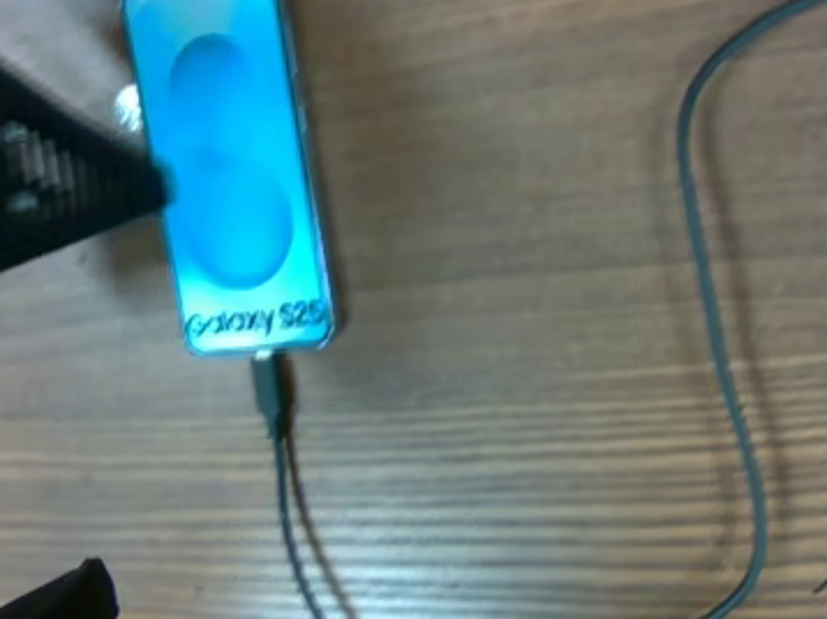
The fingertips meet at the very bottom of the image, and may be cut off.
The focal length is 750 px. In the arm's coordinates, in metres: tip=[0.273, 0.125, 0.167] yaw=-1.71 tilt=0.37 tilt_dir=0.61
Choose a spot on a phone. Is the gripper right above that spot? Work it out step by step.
Phone: at (204, 12)
Going straight down, the gripper lands at: (608, 354)
Gap right in the image: about -0.152 m
Gap up in the image: about 0.122 m
Image right, in the arm's axes = (cos(yaw), sin(yaw)) = (cos(-1.71), sin(-1.71)) = (-0.139, -0.990)
Image up, in the arm's axes = (-sin(yaw), cos(yaw)) = (0.990, -0.139)
Move = gap right * image right + gap up * image up = -0.152 * (-0.139, -0.990) + 0.122 * (0.990, -0.139) = (0.142, 0.134) m
New position = tip + move = (0.273, 0.125) + (0.142, 0.134) = (0.415, 0.259) m
Length of the move = sqrt(0.142^2 + 0.134^2) = 0.195 m
Lined up (within 0.02 m)? 0.195 >= 0.02, so no
